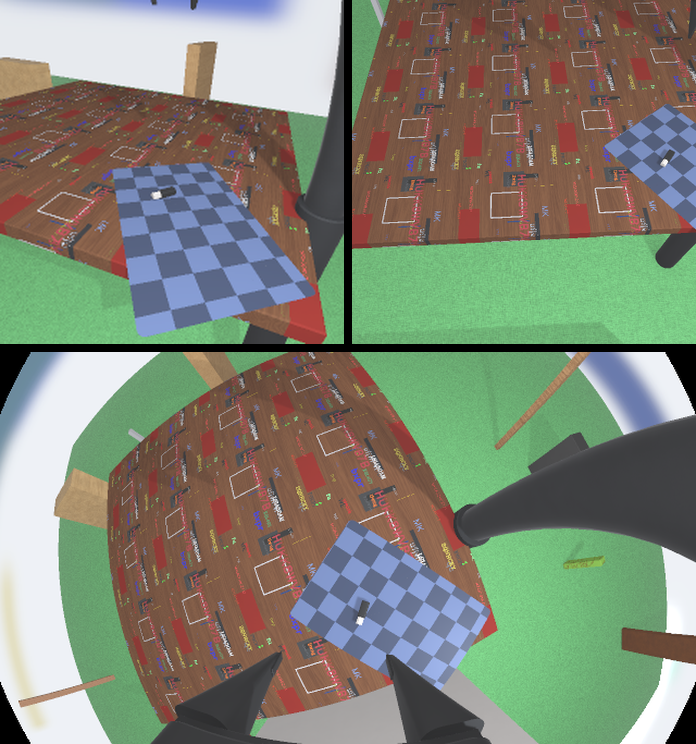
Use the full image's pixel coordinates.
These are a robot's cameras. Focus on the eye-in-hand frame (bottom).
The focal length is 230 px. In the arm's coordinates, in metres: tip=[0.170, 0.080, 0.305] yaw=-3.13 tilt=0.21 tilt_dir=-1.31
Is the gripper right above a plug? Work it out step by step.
Plug: at (362, 611)
Where the gripper would land: (352, 603)
Error right in the image ≈ 0.020 m
Error up in the image ≈ -0.013 m
Image right, in the arm's axes = (cos(yaw), sin(yaw)) = (cos(-3.13), sin(-3.13)) = (-1.000, -0.012)
Image up, in the arm's axes = (-sin(yaw), cos(yaw)) = (0.012, -1.000)
Move = error right · image right + error up · image up = 0.020 · (-1.000, -0.012) + (-0.013) · (0.012, -1.000) = (-0.020, 0.013) m
Goal = tip + move = (0.170, 0.080) + (-0.020, 0.013) = (0.150, 0.093) m
Length of the move = √((-0.020)² + 0.013²) = 0.024 m
Lined up (within 0.02 m)? 0.024 ≥ 0.02, so no
